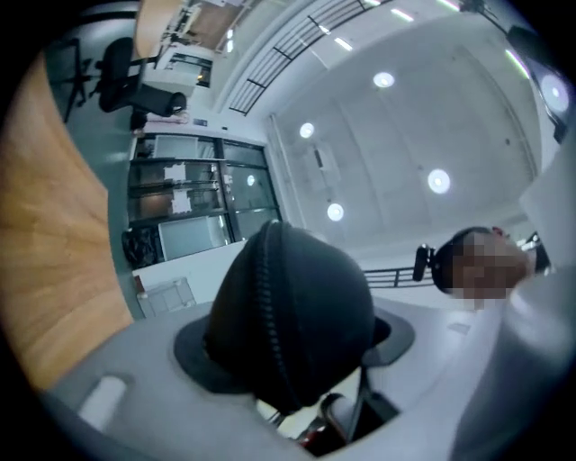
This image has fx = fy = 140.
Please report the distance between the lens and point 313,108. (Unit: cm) 335
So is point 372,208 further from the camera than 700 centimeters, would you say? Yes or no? no
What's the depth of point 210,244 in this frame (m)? 2.91
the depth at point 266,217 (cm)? 417
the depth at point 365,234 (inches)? 139
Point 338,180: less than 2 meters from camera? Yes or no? no
